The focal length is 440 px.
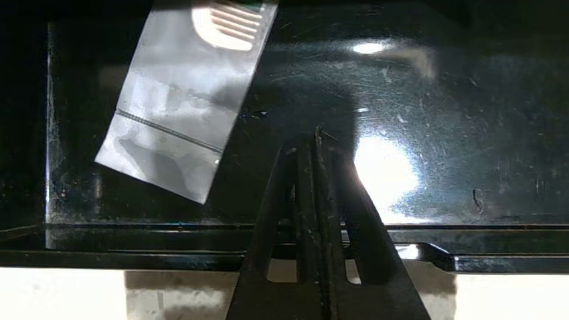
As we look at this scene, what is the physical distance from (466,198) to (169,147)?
0.101 metres

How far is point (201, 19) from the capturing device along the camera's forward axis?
0.482ft

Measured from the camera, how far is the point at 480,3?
5.56 inches

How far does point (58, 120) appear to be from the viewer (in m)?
0.152

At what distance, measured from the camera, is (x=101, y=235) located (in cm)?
13.6

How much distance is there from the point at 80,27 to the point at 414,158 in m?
0.124

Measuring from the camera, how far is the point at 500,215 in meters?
0.141

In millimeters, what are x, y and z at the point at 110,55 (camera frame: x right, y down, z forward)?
(-61, -37, 151)

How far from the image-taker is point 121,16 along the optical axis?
0.491ft

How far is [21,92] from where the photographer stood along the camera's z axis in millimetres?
139

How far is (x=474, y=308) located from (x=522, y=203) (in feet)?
0.127

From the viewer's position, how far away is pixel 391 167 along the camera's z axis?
146 mm

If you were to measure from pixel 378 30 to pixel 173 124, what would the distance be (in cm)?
7.6

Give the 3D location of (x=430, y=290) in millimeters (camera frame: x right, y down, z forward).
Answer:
(50, 44, 147)

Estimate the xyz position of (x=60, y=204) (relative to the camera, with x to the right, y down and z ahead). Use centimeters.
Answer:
(-8.0, 1.6, 15.2)

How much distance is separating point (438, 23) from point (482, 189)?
0.183 ft

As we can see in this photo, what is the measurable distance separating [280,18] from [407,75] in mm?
46

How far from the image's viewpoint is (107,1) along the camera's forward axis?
0.479 ft
